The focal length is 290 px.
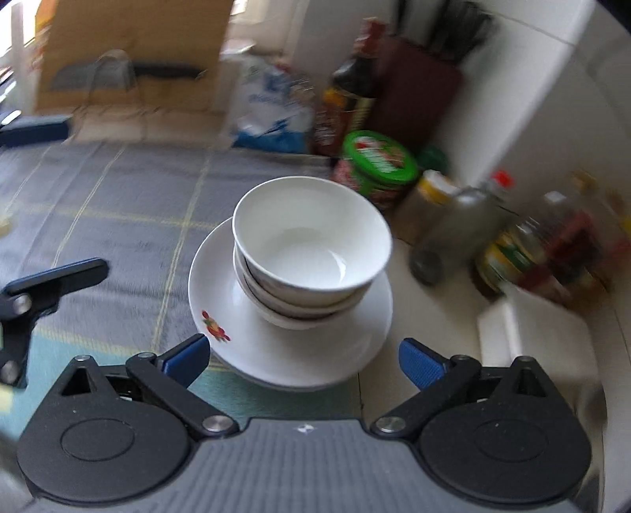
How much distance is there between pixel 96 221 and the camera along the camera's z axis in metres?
0.28

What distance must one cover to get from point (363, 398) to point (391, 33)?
1.412ft

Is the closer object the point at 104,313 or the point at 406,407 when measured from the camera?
the point at 406,407

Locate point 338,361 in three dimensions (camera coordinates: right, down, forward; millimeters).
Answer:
(27, 78, 225)

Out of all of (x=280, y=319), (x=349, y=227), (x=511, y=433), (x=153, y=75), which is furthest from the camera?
(x=153, y=75)

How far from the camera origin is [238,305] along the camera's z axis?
241 mm

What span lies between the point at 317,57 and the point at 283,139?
0.546ft

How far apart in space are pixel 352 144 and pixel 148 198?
10.45 inches

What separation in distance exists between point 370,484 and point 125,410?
0.06 meters

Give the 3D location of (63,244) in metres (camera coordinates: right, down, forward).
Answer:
(-0.283, -0.024, 0.254)

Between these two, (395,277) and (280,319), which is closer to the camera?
(280,319)

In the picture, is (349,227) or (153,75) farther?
(153,75)

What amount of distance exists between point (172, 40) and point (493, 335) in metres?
0.58

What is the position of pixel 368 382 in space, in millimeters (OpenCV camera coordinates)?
(56, 106, 244)

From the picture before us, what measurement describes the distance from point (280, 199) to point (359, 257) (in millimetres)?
73

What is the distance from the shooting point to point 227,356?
0.663 feet

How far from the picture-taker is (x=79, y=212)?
0.928ft

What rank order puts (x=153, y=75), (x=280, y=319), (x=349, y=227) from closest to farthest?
(x=280, y=319) → (x=349, y=227) → (x=153, y=75)

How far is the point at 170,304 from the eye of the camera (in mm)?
241

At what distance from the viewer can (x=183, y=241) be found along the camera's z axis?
0.961 ft

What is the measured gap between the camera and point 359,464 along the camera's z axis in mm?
44

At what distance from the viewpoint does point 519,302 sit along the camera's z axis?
0.848 ft

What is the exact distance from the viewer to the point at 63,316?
204mm
